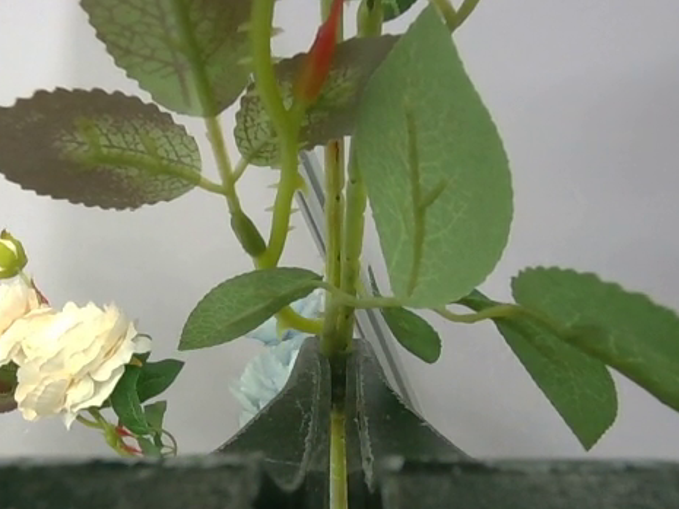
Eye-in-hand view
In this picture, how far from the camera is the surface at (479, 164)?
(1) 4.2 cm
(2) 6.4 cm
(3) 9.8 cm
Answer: (3) 9.8 cm
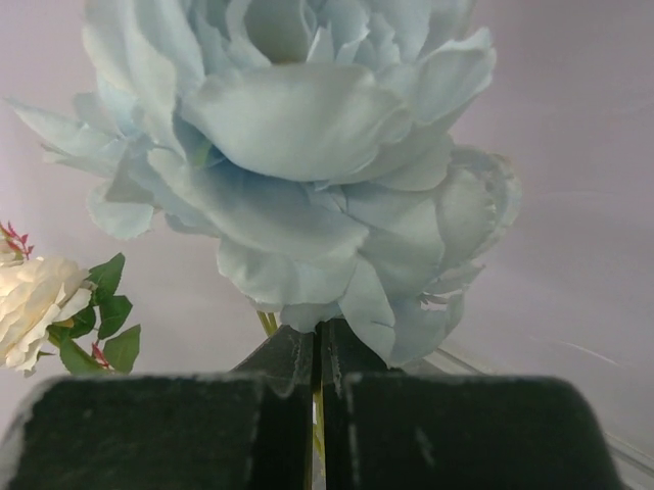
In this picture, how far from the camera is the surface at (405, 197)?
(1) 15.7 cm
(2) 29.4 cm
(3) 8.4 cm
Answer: (3) 8.4 cm
